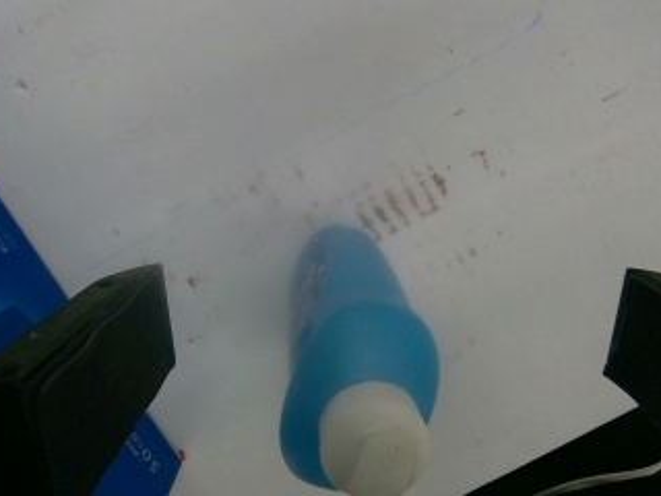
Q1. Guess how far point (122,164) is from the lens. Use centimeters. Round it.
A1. 29

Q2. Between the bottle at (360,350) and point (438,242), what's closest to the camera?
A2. bottle at (360,350)

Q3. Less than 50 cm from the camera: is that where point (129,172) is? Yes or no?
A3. Yes.

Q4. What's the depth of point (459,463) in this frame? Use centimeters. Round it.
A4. 35

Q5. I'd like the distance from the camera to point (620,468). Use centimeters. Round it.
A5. 37

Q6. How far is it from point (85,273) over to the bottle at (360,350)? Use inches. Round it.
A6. 9

